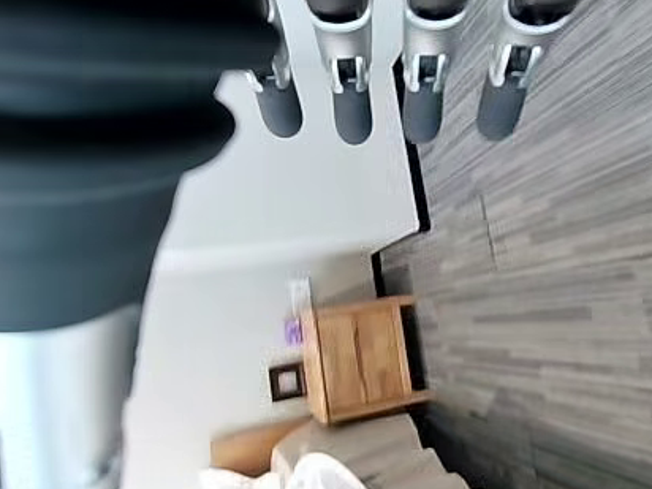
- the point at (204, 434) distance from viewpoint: 1886 millimetres
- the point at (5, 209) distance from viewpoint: 70 millimetres
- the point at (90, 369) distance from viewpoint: 123 millimetres
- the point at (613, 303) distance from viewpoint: 948 millimetres
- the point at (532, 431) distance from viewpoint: 1231 millimetres
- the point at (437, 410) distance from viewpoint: 1707 millimetres
